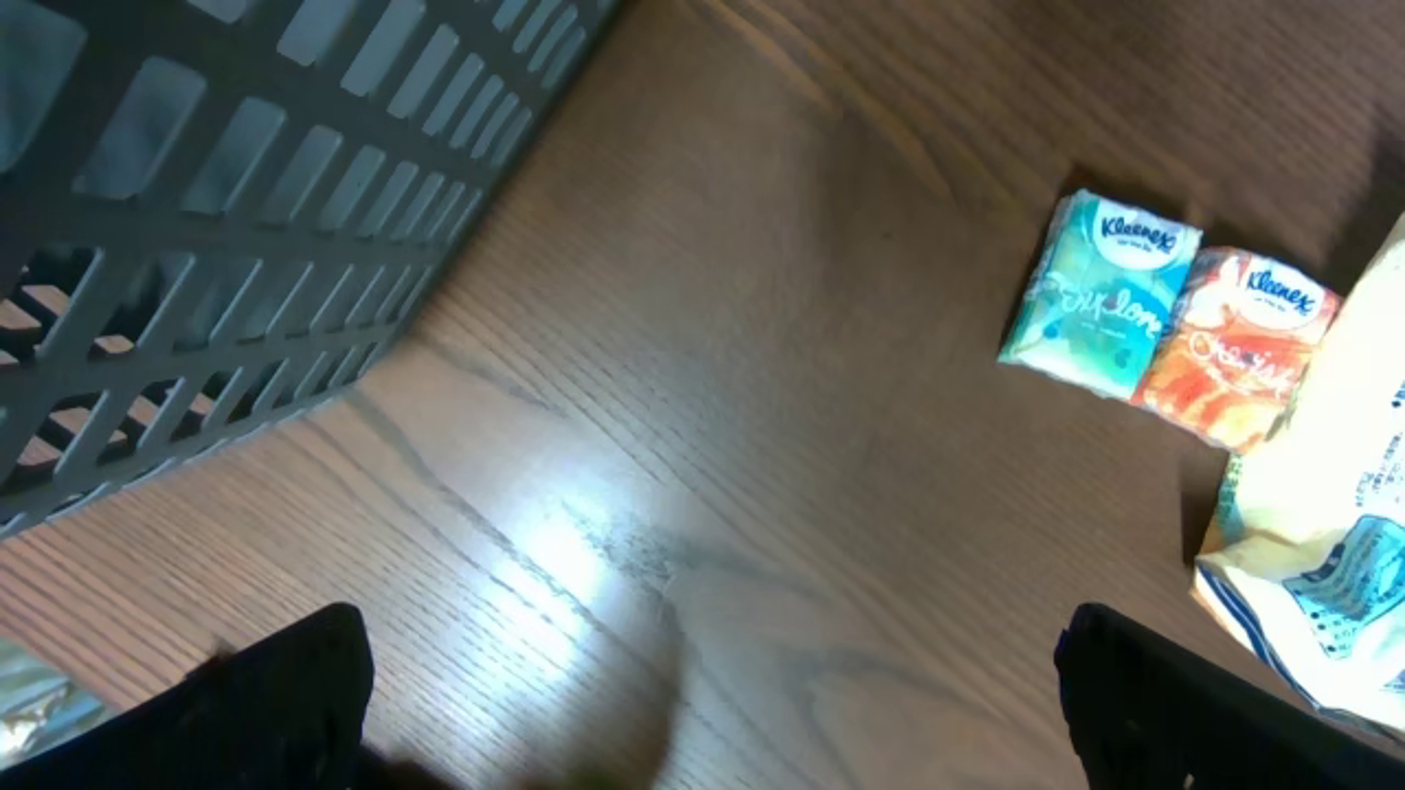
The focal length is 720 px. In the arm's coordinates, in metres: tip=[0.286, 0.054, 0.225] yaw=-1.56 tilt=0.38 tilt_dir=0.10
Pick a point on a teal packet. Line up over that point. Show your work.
Teal packet: at (1120, 253)
Where the gripper would land: (725, 430)
Error right in the picture ≈ 0.157 m
Error up in the picture ≈ 0.077 m
Picture right, in the arm's axes = (cos(yaw), sin(yaw)) = (cos(-1.56), sin(-1.56)) = (0.011, -1.000)
Picture up, in the arm's axes = (-sin(yaw), cos(yaw)) = (1.000, 0.011)
Move = error right * picture right + error up * picture up = 0.157 * (0.011, -1.000) + 0.077 * (1.000, 0.011) = (0.079, -0.156) m
Goal = tip + move = (0.286, 0.054) + (0.079, -0.156) = (0.365, -0.102) m
Length of the move = sqrt(0.079^2 + (-0.156)^2) = 0.175 m
Lined up before moving (within 0.02 m)? 0.175 >= 0.02, so no
